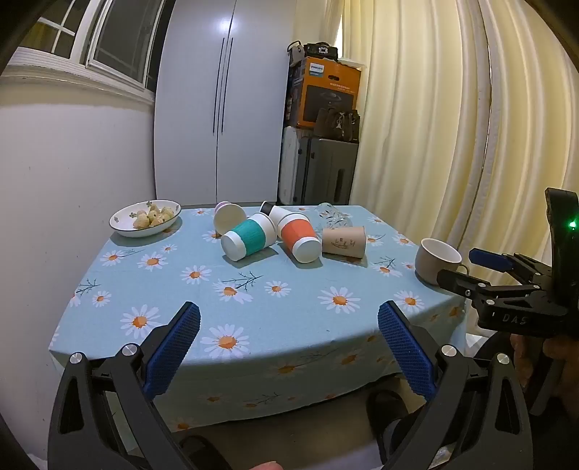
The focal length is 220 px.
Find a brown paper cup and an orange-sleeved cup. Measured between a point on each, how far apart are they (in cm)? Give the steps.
Brown paper cup: pixel (344, 242), depth: about 43.4 cm
Orange-sleeved cup: pixel (299, 237), depth: about 41.3 cm
Difference in the image plane: about 8.9 cm
Depth difference = 43.4 - 41.3 = 2.1 cm
Straight-line distance = sqrt(difference in the image plane^2 + depth difference^2) = sqrt(8.9^2 + 2.1^2) = 9.1 cm
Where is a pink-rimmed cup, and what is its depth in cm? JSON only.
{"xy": [229, 215], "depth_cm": 47.7}
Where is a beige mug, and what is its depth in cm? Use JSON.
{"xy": [436, 260], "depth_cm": 35.9}
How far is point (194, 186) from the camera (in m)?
1.59
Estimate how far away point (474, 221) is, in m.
0.73
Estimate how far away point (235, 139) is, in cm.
152.9
